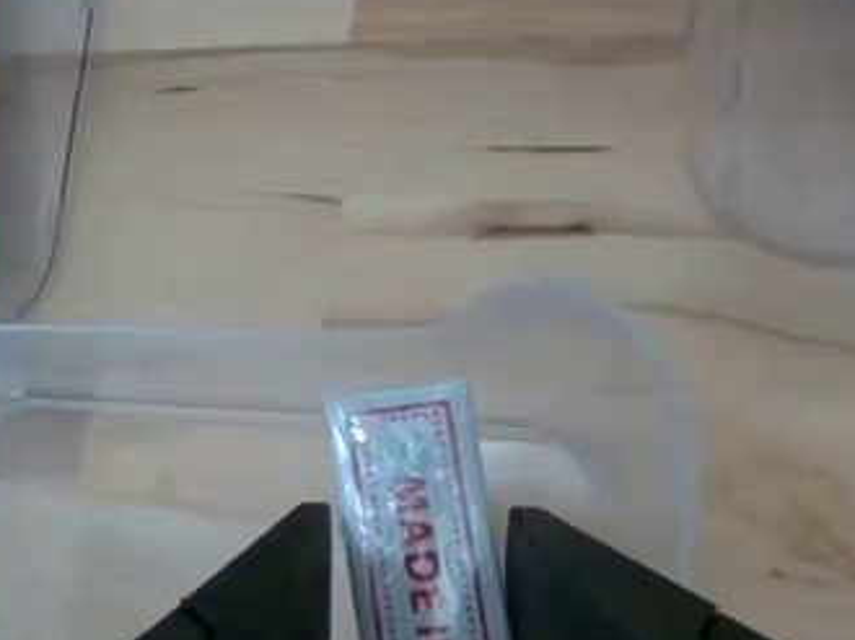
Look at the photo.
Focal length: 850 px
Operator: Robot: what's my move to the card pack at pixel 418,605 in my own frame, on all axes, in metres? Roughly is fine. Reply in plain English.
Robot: 0.00 metres to the left, 0.00 metres down and 0.01 metres back in the hand's frame.
